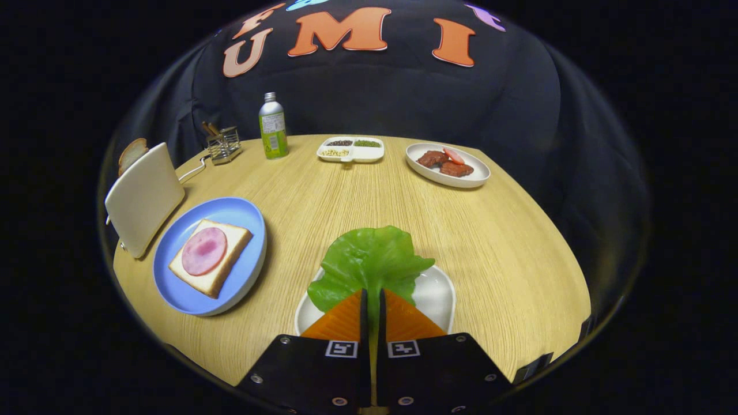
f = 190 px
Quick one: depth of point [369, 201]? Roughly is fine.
Somewhere near 0.30 m.
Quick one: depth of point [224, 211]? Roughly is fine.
Somewhere near 0.23 m.
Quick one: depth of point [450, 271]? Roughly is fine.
Somewhere near 0.20 m.
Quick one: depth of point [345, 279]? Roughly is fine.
Somewhere near 0.15 m.
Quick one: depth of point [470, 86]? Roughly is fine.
Somewhere near 0.45 m.
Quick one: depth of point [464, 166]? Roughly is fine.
Somewhere near 0.40 m.
